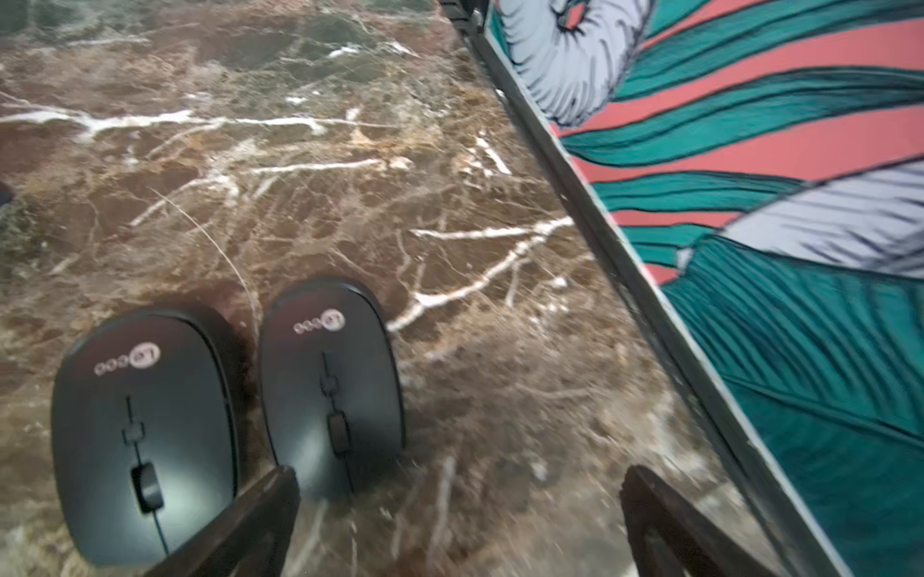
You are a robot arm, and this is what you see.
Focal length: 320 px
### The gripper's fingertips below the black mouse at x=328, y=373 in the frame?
Yes.

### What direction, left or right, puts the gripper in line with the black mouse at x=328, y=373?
Left.

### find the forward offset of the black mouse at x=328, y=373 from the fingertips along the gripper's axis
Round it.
4 centimetres.

